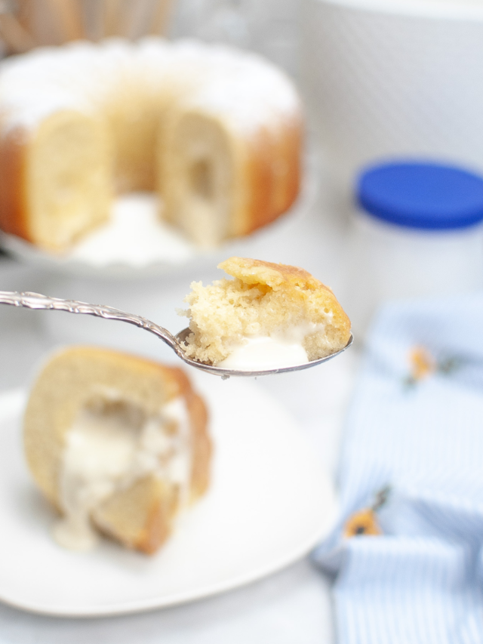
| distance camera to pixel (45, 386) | 423 mm |
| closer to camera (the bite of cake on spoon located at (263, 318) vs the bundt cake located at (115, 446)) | the bite of cake on spoon |
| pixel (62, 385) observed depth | 420 mm |
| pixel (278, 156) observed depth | 565 mm |
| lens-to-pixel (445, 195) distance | 528 mm |
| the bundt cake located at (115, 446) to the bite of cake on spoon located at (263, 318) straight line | 105 mm |
